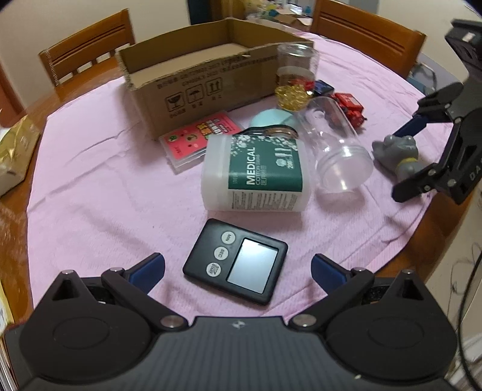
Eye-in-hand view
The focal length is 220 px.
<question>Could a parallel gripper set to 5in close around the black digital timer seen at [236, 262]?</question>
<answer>yes</answer>
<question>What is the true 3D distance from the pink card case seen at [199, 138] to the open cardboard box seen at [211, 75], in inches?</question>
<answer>That's roughly 2.8in.</answer>
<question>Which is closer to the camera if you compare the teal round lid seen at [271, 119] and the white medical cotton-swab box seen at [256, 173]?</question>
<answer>The white medical cotton-swab box.</answer>
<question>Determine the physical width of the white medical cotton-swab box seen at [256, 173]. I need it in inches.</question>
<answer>It's about 3.2in across.</answer>
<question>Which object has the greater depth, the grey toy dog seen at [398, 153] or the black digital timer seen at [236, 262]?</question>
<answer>The grey toy dog lies farther out.</answer>
